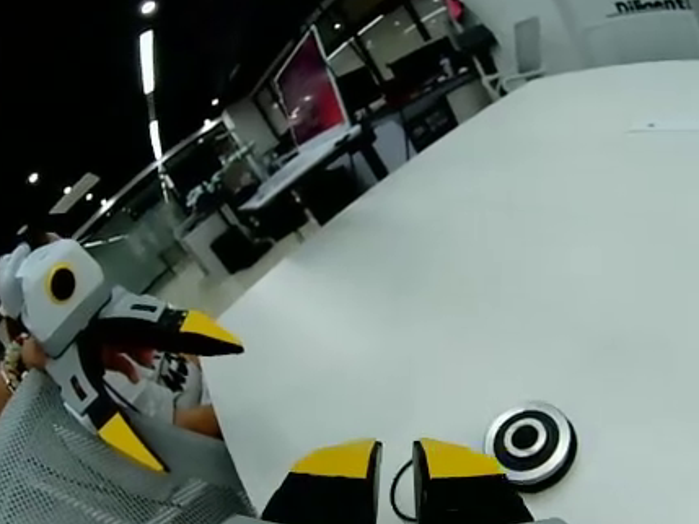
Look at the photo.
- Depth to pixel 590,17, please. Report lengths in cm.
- 132.8 cm
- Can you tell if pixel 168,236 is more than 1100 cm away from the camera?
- nope
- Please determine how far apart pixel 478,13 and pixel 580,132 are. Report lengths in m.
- 2.177 m
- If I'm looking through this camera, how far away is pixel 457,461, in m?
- 0.079 m
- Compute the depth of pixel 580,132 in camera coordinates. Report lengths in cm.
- 39.5 cm
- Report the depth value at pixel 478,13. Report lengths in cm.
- 182.6 cm
